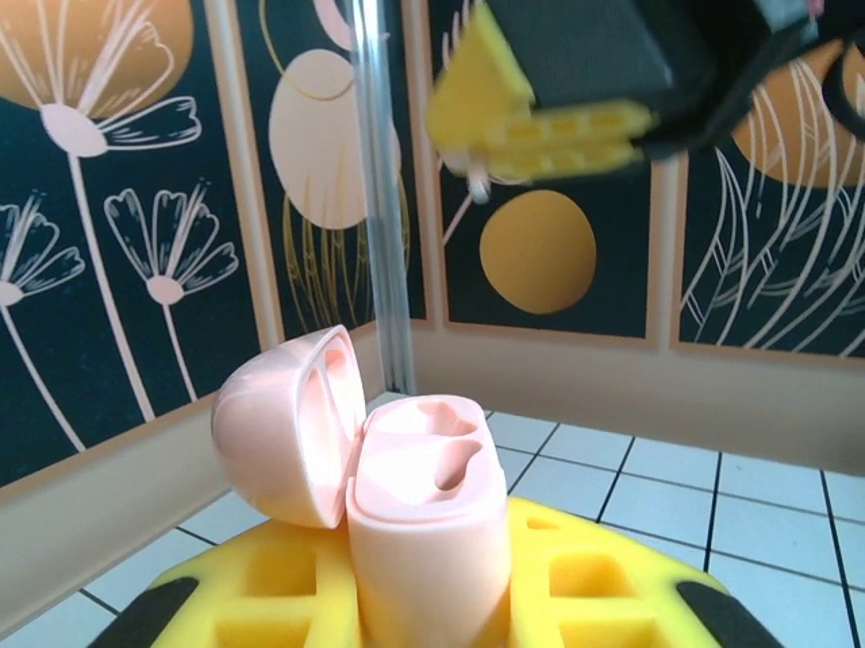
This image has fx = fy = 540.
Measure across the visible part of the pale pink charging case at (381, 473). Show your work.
Real size: about 4.8 cm
Edges: (270, 351), (502, 608)
Apparent size = sqrt((502 - 270)^2 + (608 - 351)^2) = 346 px
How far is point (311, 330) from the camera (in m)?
0.781
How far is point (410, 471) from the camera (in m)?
0.076
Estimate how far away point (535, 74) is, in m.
0.140
